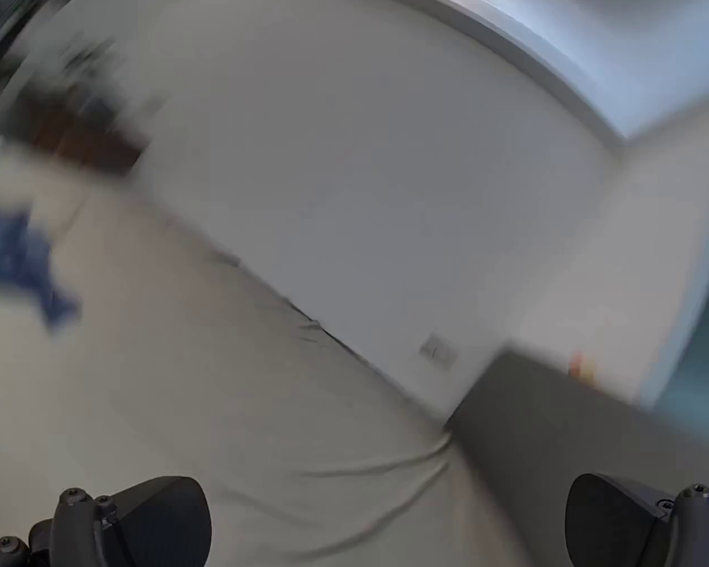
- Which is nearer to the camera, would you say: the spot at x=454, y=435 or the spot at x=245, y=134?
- The spot at x=454, y=435
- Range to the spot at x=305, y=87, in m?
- ~1.52 metres
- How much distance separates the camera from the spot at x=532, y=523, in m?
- ~0.55 metres
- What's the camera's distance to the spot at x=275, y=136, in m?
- ~1.52 metres
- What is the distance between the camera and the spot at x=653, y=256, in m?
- ~0.93 metres
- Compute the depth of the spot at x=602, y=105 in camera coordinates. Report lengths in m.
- ~1.39 metres
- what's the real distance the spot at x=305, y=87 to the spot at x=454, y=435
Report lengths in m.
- ~1.88 metres
